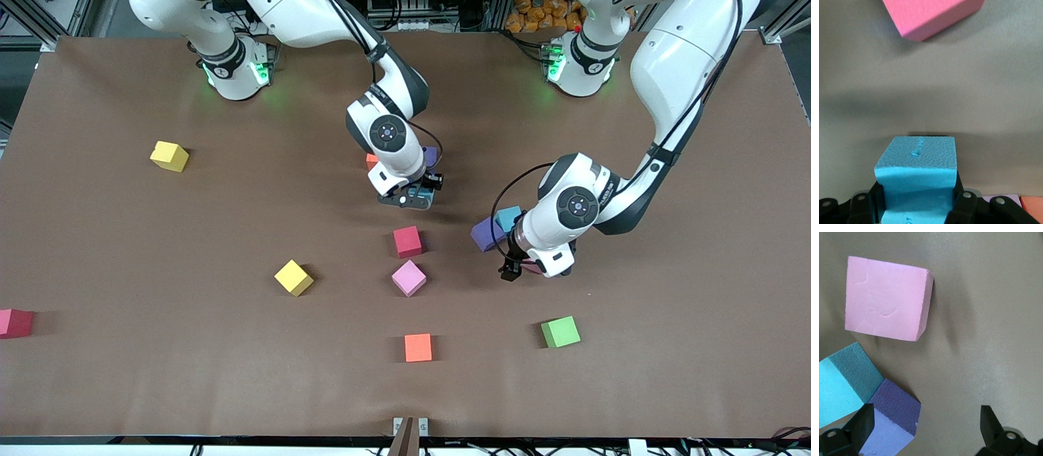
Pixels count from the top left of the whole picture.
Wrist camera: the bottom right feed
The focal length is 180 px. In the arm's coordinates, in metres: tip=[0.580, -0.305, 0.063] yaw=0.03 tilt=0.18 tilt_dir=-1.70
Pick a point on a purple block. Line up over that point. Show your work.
Purple block: at (893, 423)
Where the gripper would land: (932, 380)
Offset right in the picture ~ -0.037 m
Offset up in the picture ~ -0.020 m
Picture right, in the arm's axes = (cos(yaw), sin(yaw)) = (cos(0.03), sin(0.03)) = (1.000, 0.030)
Picture up, in the arm's axes = (-sin(yaw), cos(yaw)) = (-0.030, 1.000)
Move = offset right * picture right + offset up * picture up = -0.037 * (1.000, 0.030) + (-0.020) * (-0.030, 1.000) = (-0.036, -0.021) m
New position = tip + move = (0.580, -0.305) + (-0.036, -0.021) = (0.544, -0.326) m
Distance to move = sqrt((-0.036)**2 + (-0.021)**2) = 0.042 m
Lined up before moving (within 0.02 m)? 0.042 >= 0.02, so no
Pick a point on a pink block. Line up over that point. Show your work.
Pink block: at (887, 304)
Where the gripper would land: (932, 380)
Offset right in the picture ~ -0.031 m
Offset up in the picture ~ 0.098 m
Picture right, in the arm's axes = (cos(yaw), sin(yaw)) = (cos(0.03), sin(0.03)) = (1.000, 0.030)
Picture up, in the arm's axes = (-sin(yaw), cos(yaw)) = (-0.030, 1.000)
Move = offset right * picture right + offset up * picture up = -0.031 * (1.000, 0.030) + 0.098 * (-0.030, 1.000) = (-0.034, 0.097) m
New position = tip + move = (0.580, -0.305) + (-0.034, 0.097) = (0.546, -0.208) m
Distance to move = sqrt((-0.034)**2 + 0.097**2) = 0.103 m
Lined up before moving (within 0.02 m)? 0.103 >= 0.02, so no
